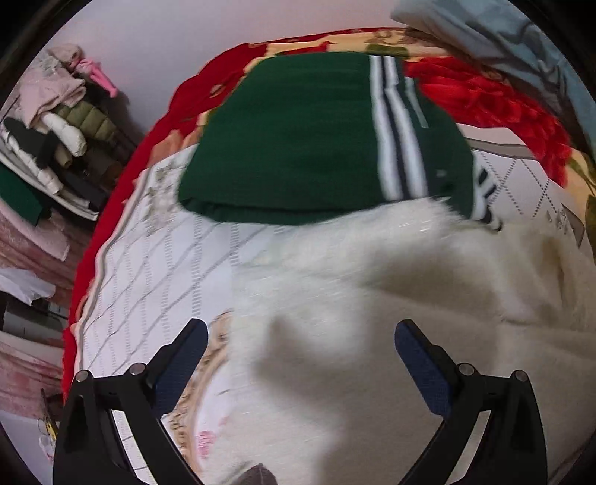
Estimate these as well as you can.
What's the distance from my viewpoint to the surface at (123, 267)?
321 mm.
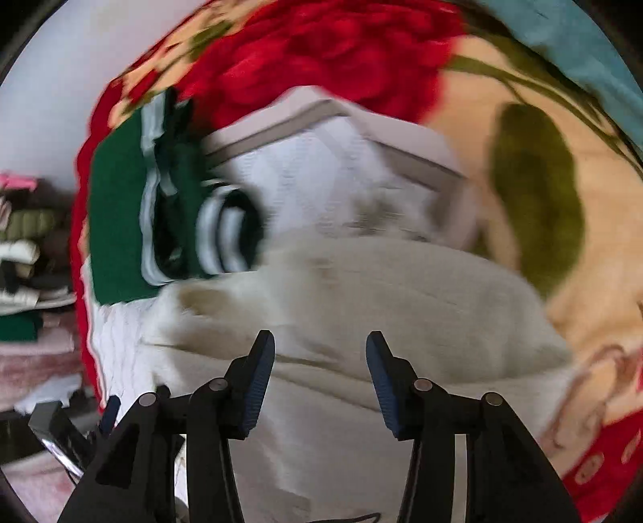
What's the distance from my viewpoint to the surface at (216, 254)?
188 mm.
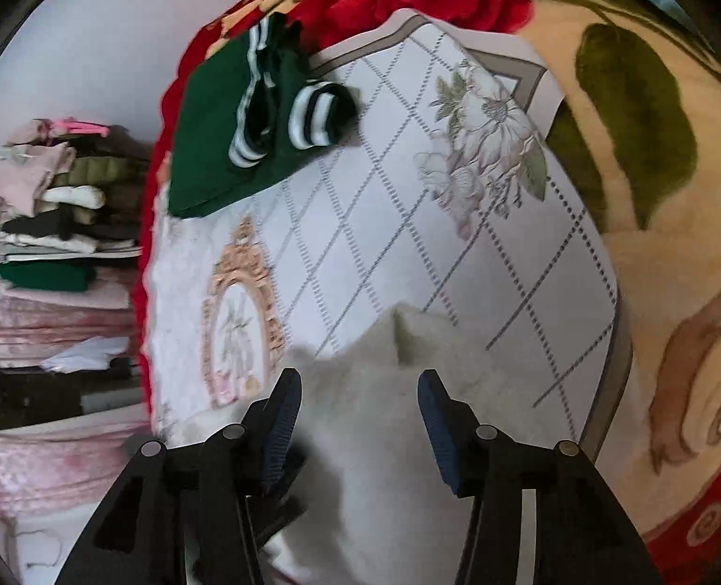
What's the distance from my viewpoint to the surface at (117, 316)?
1226 mm.
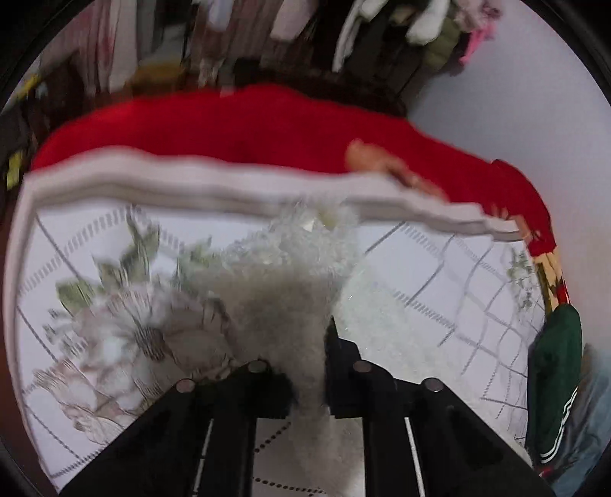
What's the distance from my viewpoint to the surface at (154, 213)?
139 mm.
